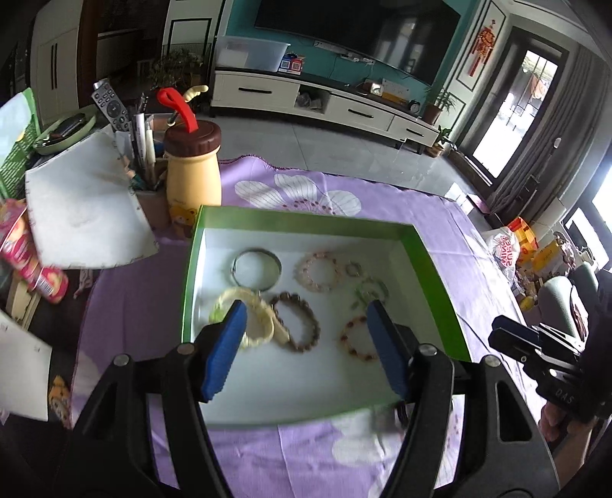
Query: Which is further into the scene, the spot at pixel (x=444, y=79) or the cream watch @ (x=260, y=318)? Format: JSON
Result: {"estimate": "spot at pixel (x=444, y=79)"}
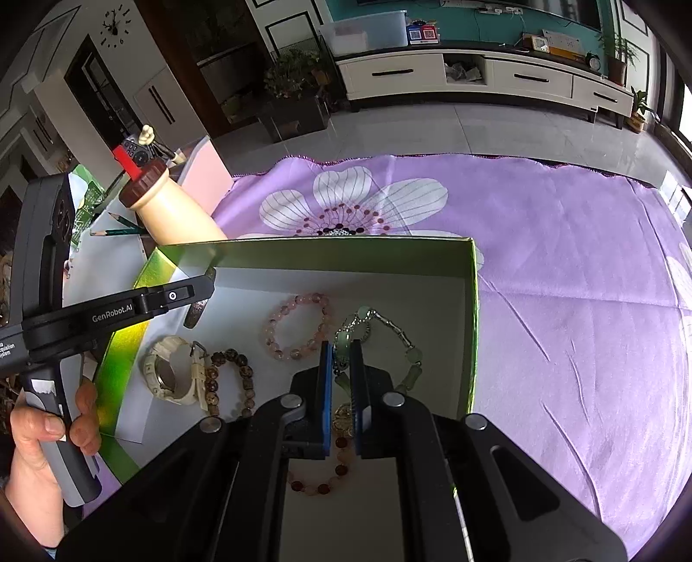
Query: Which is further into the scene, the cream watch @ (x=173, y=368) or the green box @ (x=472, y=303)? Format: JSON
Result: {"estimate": "cream watch"}
